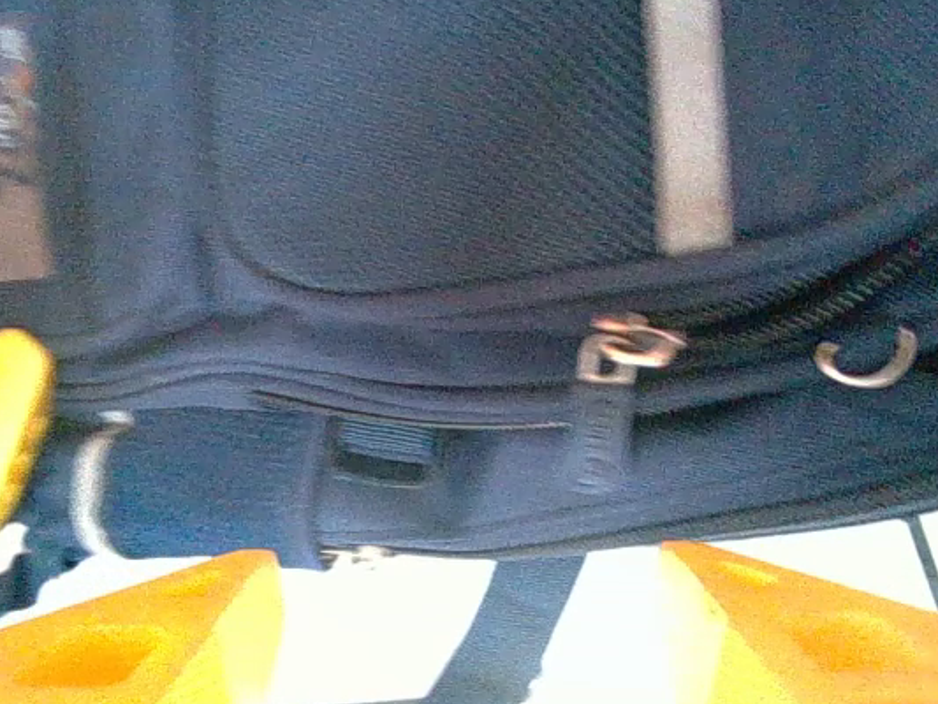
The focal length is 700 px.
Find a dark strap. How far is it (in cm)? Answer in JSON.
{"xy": [495, 659], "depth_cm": 19.9}
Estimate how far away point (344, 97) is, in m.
0.139
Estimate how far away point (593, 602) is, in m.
0.188
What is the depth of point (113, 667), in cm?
7.2
